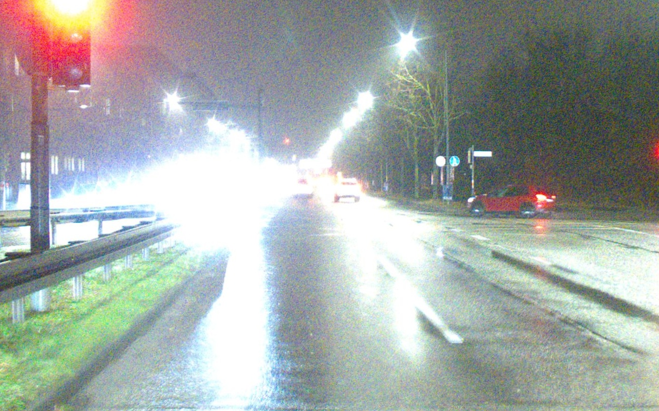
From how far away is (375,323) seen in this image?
9341 mm

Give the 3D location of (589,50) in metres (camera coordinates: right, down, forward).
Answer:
(21.58, -12.27, 68.22)

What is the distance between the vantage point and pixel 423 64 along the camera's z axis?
58442 mm

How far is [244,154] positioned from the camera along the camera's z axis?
4207 cm

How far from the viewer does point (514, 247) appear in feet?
62.6

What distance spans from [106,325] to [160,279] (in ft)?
11.3

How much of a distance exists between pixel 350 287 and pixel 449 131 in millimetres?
41523

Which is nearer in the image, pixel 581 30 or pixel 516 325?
pixel 516 325

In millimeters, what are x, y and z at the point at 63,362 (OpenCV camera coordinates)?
(-1968, 1104, 6150)

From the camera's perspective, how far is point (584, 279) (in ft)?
44.5

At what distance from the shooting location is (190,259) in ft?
46.9

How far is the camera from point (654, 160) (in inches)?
2068

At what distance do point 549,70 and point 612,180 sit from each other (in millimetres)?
19523

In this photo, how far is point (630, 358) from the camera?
757 cm

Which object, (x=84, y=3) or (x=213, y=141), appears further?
(x=213, y=141)

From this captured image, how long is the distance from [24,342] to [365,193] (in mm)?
55036

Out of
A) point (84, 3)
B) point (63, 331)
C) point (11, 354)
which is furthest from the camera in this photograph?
point (84, 3)

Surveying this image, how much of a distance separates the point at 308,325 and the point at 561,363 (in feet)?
9.34

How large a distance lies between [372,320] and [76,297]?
3401 millimetres

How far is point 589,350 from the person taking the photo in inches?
310

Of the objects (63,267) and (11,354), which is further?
(63,267)

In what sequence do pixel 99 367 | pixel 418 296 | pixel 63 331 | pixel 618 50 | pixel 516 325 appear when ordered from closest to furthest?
pixel 99 367 → pixel 63 331 → pixel 516 325 → pixel 418 296 → pixel 618 50

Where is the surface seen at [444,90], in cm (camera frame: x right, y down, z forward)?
(788, -754, 5677)
